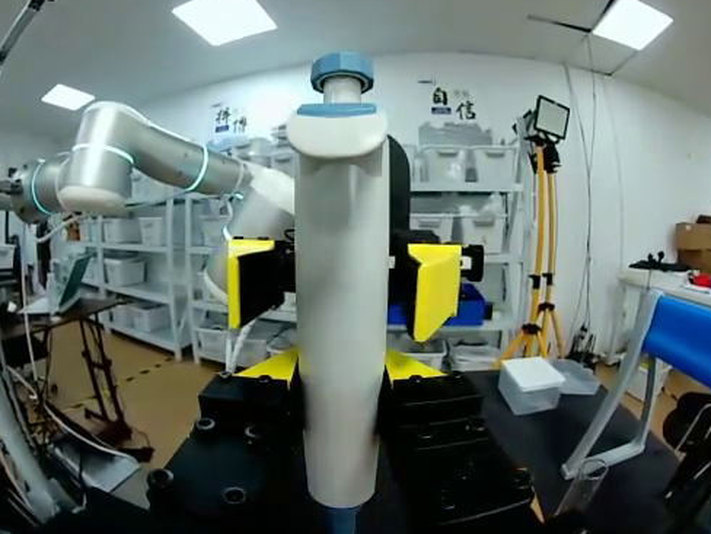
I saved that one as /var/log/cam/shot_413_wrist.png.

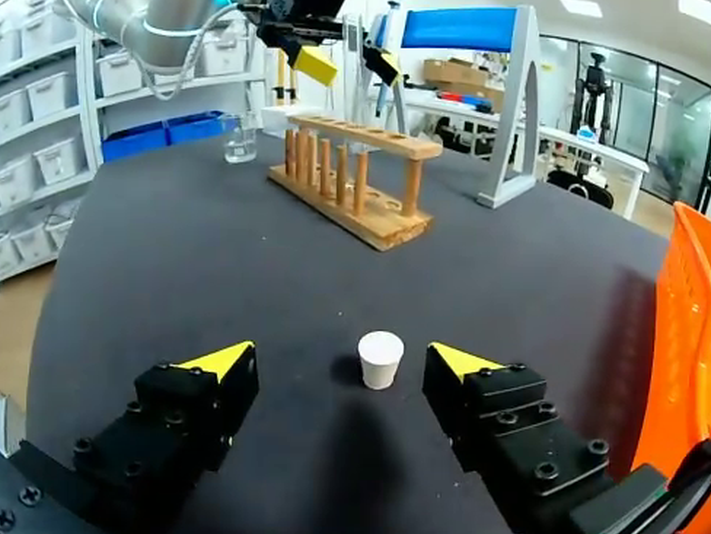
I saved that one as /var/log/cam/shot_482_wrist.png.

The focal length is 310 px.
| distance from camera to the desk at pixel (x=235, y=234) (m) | 0.3 |
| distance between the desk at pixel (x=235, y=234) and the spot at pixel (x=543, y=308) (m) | 0.3 |
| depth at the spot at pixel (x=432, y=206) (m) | 0.3 |
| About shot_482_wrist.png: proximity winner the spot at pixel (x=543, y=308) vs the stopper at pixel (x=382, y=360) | stopper at pixel (x=382, y=360) |
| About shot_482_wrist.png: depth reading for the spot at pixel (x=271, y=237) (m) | 0.3 |
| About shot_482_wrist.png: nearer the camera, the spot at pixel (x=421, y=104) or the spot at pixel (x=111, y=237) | spot at pixel (x=111, y=237) |
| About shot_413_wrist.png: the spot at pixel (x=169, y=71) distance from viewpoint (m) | 2.1 |
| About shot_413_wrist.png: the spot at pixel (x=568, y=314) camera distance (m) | 2.1 |
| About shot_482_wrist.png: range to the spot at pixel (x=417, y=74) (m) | 3.0 |
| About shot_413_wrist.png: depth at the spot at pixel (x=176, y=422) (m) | 1.4 |
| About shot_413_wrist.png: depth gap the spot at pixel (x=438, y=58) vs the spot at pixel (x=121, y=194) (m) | 1.7 |
